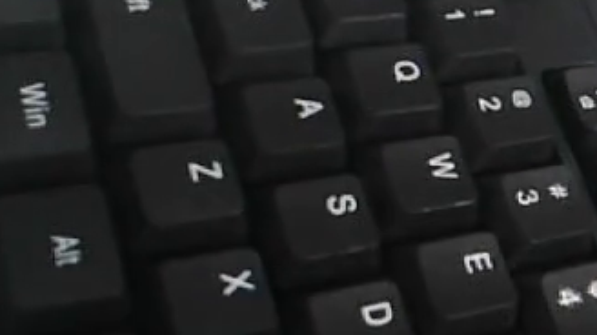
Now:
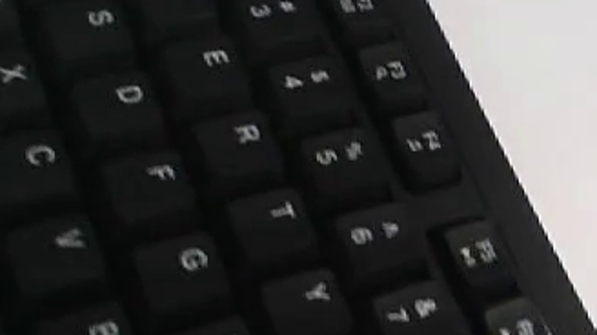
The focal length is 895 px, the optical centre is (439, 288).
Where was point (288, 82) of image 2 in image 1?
[565, 303]
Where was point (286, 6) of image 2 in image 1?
[560, 196]
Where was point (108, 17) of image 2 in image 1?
[353, 209]
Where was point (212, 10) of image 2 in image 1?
[475, 201]
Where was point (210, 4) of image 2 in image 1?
[472, 193]
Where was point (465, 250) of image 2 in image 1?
out of view
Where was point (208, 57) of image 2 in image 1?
[471, 266]
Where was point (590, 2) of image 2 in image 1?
out of view
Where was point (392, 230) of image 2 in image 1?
out of view
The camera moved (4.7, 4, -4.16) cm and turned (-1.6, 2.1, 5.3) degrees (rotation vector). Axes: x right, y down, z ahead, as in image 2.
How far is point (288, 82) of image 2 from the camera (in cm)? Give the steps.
In image 1: (565, 303)
Lens distortion: small
Without the rotation = (565, 303) rotated by (1.6, -2.1, -5.3) degrees = (531, 268)
Disparity in x = 531 - 288 = 243 px
Pixels from centre = 531 - 439 = 92 px
Depth = (focal length · move right - pixels from centre · move ahead) / disparity = (895 · 4.7 - 92 · (-4.16)) / 243 = (4206.5 - (-382.72)) / 243 = 4589.22 / 243 = 18.9 cm
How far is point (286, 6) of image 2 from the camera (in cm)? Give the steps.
In image 1: (560, 196)
Lens distortion: small
Without the rotation = (560, 196) rotated by (1.6, -2.1, -5.3) degrees = (517, 162)
Disparity in x = 517 - 286 = 231 px
Pixels from centre = 517 - 439 = 78 px
Depth = (focal length · move right - pixels from centre · move ahead) / disparity = (895 · 4.7 - 78 · (-4.16)) / 231 = (4206.5 - (-324.48)) / 231 = 4530.98 / 231 = 19.6 cm
